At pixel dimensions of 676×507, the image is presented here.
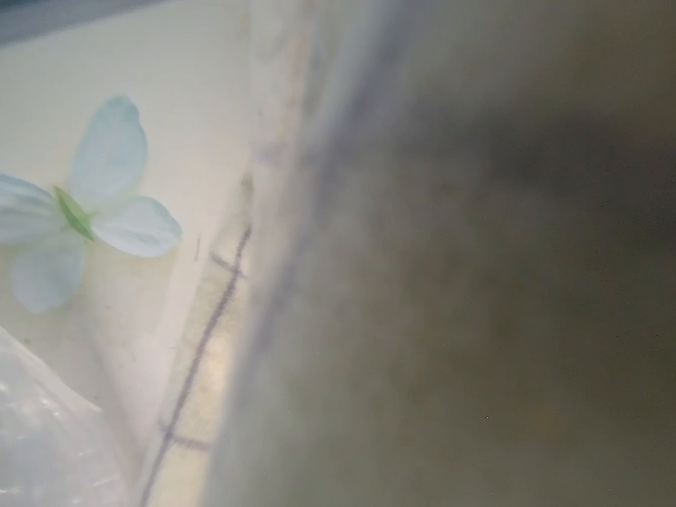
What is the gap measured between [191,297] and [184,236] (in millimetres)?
31

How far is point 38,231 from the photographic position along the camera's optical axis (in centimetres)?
16.5

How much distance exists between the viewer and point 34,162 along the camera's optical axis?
6.53 inches

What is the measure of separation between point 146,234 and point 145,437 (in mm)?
102

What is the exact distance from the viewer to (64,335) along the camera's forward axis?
16.3 cm

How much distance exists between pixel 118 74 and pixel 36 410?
0.172 m

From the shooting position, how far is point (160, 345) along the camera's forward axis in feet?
0.531

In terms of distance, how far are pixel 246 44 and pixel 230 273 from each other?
12.0cm

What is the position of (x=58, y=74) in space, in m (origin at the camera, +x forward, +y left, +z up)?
(0.168, 0.148, 0.089)

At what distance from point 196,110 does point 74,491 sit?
201 millimetres

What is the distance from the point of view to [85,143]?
0.544 feet

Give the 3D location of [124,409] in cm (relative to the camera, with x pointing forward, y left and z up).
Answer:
(16.1, 11.5, -7.9)

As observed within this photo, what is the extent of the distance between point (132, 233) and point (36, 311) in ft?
0.203

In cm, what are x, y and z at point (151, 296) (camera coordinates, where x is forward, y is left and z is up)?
(16.3, 10.0, -2.2)

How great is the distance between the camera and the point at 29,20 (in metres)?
0.170

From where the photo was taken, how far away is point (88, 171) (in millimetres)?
165

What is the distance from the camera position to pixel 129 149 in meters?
0.165

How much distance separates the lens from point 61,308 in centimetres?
16.3
